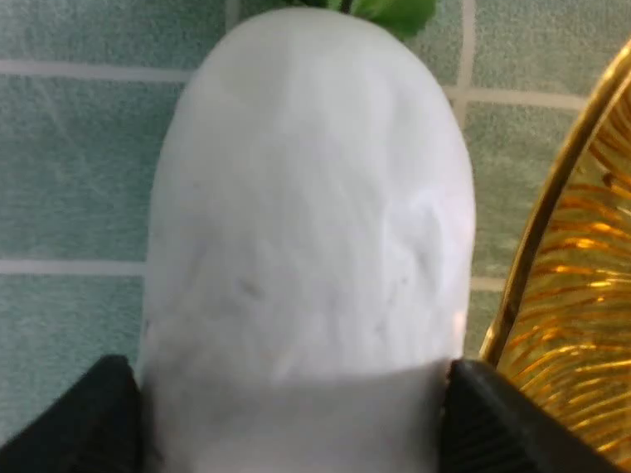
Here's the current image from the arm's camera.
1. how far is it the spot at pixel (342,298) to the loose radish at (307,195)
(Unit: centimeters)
1.5 centimetres
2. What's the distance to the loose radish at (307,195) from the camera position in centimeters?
9.9 centimetres
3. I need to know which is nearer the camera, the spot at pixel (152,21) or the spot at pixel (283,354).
the spot at pixel (283,354)
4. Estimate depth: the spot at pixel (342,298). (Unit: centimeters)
10.0 centimetres
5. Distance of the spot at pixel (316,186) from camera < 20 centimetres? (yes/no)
yes
